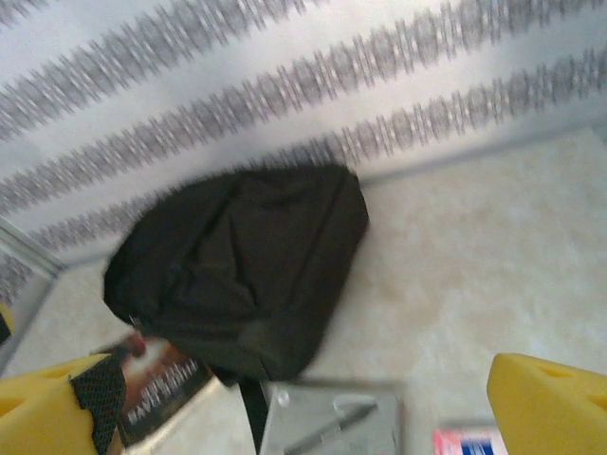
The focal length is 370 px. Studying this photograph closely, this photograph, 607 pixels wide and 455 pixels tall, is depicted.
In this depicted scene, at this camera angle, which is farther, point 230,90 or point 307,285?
point 230,90

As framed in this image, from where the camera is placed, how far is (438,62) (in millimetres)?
537

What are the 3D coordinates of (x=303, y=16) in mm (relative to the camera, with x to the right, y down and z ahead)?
(-1, -292, 502)

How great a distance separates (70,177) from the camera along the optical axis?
28.31 inches

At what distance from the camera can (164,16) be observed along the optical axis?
50.7 cm

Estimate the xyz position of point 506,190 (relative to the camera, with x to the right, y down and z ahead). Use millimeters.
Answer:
(302, -62, 550)

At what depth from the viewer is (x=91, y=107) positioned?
0.61 meters

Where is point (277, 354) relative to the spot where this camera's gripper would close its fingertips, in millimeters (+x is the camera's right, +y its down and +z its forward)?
(-31, 106, 334)

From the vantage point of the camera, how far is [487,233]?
0.51m

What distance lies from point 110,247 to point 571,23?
94.5 centimetres

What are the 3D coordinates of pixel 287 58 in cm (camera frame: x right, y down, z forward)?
(-2.3, -25.3, 54.2)

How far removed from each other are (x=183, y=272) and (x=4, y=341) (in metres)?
0.21

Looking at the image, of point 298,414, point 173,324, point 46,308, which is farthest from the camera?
point 46,308

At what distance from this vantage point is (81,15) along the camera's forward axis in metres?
0.51

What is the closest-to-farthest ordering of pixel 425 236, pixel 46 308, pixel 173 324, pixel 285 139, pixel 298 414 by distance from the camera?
pixel 298 414 → pixel 173 324 → pixel 425 236 → pixel 285 139 → pixel 46 308

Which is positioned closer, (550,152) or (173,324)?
(173,324)

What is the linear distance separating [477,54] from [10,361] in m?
1.00

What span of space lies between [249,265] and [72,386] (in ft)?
1.34

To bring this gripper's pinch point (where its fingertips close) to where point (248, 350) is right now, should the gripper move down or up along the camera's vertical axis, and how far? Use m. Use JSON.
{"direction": "down", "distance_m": 0.099}

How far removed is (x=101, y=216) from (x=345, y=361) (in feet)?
2.02

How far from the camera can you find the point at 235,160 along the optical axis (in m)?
0.68

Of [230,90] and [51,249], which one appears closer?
[230,90]

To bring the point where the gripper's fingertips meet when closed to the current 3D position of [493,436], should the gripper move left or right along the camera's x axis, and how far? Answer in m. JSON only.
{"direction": "right", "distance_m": 0.175}

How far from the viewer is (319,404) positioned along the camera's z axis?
0.42m

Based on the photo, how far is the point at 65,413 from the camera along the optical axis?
73mm

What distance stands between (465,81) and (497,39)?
0.07 meters

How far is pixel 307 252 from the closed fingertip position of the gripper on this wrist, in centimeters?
37.5
